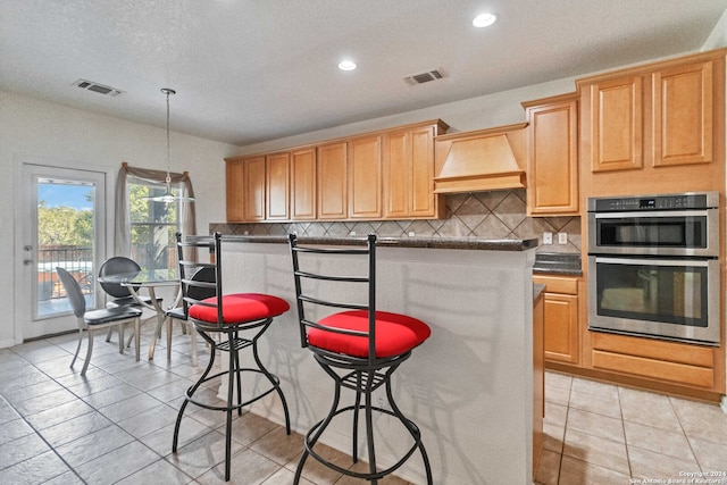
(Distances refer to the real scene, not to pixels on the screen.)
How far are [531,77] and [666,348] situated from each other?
2.57m

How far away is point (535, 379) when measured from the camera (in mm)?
1648

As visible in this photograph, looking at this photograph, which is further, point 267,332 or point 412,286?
point 267,332

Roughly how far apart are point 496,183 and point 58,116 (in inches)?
196

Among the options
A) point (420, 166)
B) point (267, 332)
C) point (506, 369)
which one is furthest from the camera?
point (420, 166)

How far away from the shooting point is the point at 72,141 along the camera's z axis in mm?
4141

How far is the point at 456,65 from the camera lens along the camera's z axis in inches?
121

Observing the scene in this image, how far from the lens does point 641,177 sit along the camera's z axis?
260cm

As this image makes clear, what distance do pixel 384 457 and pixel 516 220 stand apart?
273 centimetres

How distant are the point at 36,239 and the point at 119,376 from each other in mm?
2323

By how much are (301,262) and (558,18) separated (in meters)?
2.42

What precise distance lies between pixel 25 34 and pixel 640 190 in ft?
15.6

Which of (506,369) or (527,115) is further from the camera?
(527,115)

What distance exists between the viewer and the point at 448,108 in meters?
4.04

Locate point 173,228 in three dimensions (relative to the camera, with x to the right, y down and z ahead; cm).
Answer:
(-284, -20, 517)

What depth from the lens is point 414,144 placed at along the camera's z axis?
3.95 metres

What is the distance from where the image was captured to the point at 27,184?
387 cm

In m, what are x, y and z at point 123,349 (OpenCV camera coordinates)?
(-2.43, 1.08, 3.49)

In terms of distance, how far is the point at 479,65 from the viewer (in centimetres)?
309

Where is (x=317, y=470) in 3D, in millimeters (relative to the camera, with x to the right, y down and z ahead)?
(-230, 1142, 1730)

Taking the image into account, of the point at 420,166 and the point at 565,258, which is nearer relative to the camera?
the point at 565,258

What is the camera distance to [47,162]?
3.96 m

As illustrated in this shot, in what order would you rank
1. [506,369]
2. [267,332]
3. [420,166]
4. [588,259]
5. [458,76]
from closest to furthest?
[506,369] < [267,332] < [588,259] < [458,76] < [420,166]
